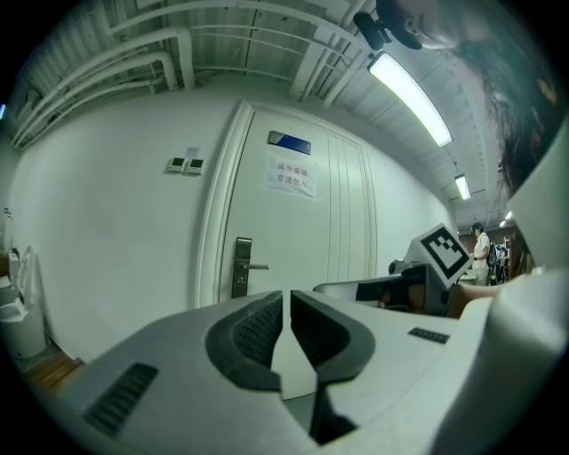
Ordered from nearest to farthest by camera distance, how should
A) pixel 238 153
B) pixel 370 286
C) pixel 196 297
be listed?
pixel 370 286 → pixel 196 297 → pixel 238 153

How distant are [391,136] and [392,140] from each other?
9.3 centimetres

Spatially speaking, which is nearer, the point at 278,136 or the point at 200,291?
the point at 200,291

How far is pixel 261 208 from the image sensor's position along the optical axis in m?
0.683

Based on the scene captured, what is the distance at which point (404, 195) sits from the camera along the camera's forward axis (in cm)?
118.1

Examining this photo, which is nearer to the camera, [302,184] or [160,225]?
[160,225]

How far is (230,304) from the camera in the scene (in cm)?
7.8

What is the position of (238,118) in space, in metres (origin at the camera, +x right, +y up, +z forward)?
(-0.304, 0.704, 0.707)

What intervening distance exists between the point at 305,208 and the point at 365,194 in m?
0.573

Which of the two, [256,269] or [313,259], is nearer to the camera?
[256,269]

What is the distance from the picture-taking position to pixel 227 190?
641 millimetres

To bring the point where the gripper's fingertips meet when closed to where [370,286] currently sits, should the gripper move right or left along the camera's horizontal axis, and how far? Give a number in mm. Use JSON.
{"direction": "right", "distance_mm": 80}

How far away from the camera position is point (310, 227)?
0.753 metres

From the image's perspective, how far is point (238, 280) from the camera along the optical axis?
23.13 inches

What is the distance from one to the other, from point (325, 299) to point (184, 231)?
692 mm

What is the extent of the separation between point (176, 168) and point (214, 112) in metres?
0.491

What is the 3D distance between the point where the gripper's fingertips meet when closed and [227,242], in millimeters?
575

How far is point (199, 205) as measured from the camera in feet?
1.941

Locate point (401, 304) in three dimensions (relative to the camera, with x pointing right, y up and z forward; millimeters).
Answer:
(121, -81, 102)

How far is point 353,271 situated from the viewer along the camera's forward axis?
80.3 centimetres

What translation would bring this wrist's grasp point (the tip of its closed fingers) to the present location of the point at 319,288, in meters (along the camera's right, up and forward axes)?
(0.034, -0.023, 0.044)

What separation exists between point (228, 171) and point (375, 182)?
3.786 ft

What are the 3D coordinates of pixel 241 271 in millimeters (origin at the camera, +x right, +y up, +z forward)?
(-208, -212, 598)

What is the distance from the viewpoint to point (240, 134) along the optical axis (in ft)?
2.301

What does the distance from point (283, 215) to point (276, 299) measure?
63.0cm

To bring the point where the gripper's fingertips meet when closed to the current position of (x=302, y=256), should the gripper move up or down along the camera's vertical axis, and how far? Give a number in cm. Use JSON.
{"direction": "down", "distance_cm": 10.8}

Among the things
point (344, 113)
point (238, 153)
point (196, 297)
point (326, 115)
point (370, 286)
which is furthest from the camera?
point (344, 113)
